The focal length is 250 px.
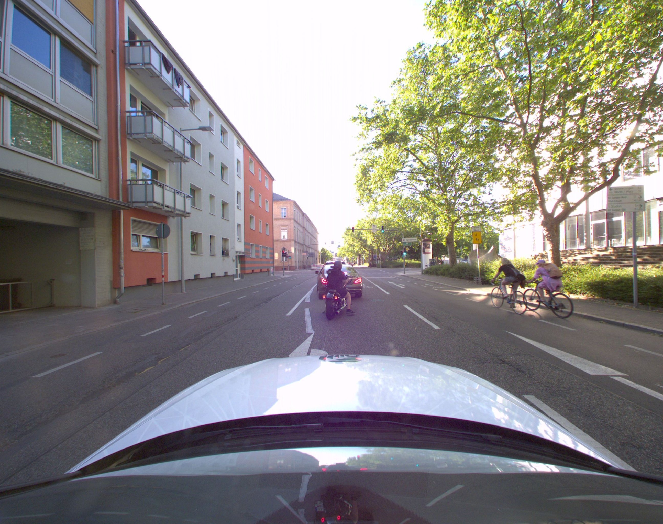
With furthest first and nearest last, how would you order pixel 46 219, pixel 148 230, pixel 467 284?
pixel 467 284
pixel 148 230
pixel 46 219

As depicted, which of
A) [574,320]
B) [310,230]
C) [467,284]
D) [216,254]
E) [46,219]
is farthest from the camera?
[310,230]

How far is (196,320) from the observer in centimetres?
717

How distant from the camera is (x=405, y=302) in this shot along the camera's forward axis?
9077 mm

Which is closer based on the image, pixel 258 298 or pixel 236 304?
pixel 236 304

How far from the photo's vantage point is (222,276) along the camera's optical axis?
1867cm

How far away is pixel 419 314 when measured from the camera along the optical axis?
23.1 feet

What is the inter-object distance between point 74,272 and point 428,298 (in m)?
13.4

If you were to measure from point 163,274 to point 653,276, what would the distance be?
18480 millimetres

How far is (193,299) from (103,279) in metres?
3.13

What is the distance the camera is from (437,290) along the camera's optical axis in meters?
13.3

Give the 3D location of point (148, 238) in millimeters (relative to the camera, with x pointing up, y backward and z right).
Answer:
(1074, -11978, -9043)

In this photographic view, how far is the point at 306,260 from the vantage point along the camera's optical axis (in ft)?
209

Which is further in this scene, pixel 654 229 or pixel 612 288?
pixel 654 229

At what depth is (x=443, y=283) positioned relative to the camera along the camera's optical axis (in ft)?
53.8

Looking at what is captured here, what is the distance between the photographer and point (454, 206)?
69.5 ft

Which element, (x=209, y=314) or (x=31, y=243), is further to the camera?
(x=31, y=243)

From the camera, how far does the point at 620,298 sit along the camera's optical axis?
7.88 m

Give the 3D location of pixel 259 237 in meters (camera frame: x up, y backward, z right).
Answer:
(2.38, -26.31, -8.14)

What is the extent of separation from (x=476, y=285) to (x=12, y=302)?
20075 millimetres

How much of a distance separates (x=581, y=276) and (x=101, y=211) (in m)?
18.2

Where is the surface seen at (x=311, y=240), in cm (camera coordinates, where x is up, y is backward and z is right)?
(602, -7679, -748)

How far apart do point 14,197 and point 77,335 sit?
445 centimetres
